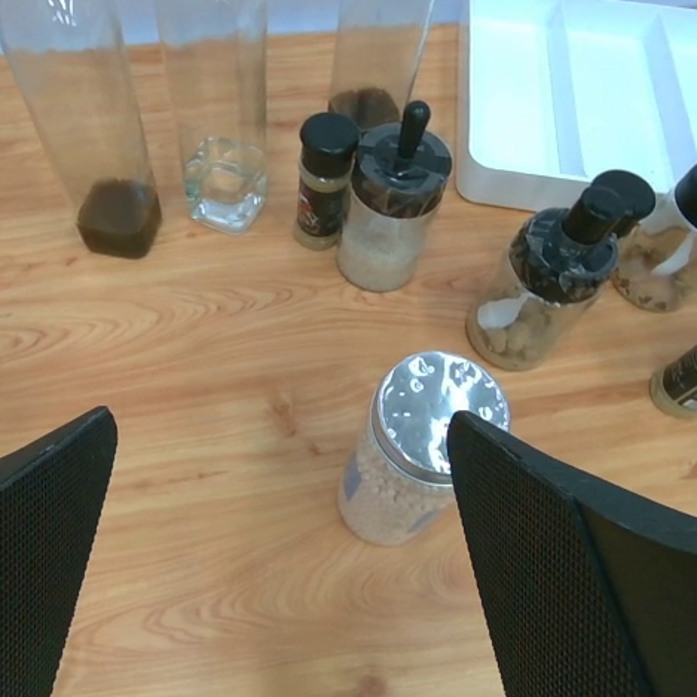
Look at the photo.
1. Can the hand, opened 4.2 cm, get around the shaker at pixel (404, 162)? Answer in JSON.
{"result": false}
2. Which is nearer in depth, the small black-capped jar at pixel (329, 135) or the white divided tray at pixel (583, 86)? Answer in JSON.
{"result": "small black-capped jar"}
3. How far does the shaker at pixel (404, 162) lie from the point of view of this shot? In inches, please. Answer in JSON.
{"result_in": 14.3}
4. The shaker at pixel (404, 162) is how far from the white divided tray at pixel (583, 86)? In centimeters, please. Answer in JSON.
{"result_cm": 33.2}
